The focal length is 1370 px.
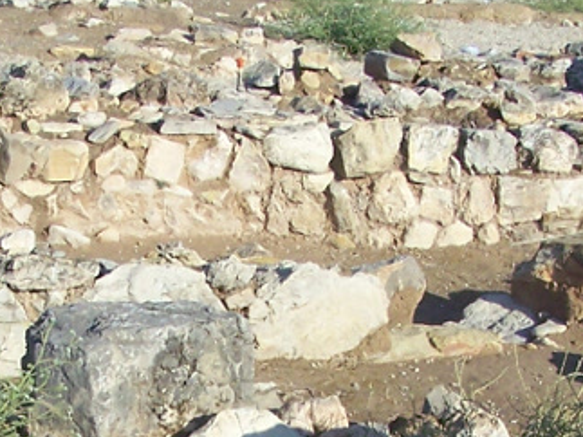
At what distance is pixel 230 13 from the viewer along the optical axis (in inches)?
469

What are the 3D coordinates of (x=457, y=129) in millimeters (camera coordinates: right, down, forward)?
(850, -456, 6968)

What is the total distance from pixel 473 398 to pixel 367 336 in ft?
2.00

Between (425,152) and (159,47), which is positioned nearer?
(425,152)

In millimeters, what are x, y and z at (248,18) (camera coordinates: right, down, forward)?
(-364, -1666, 11378)

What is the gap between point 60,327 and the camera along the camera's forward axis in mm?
4081

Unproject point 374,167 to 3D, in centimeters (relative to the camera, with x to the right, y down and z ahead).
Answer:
(42, -26, 685)

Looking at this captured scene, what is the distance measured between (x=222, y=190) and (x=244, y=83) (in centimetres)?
144

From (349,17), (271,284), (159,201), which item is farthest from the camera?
(349,17)

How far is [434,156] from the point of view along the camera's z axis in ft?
22.6

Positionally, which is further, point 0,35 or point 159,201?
point 0,35

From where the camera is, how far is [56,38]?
10.2 metres

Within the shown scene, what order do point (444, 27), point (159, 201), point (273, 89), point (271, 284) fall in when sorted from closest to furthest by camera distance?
point (271, 284), point (159, 201), point (273, 89), point (444, 27)

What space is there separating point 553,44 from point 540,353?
18.9ft

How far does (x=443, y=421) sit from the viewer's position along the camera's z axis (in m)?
4.37

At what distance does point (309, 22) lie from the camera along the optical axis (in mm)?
9847

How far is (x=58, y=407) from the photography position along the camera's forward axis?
399 cm

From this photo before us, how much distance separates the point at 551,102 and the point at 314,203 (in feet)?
4.89

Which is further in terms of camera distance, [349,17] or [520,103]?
[349,17]

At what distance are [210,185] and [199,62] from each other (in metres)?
2.47

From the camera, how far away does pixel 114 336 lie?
4.07 m

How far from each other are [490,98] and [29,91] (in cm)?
246

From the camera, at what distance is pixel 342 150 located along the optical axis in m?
6.81
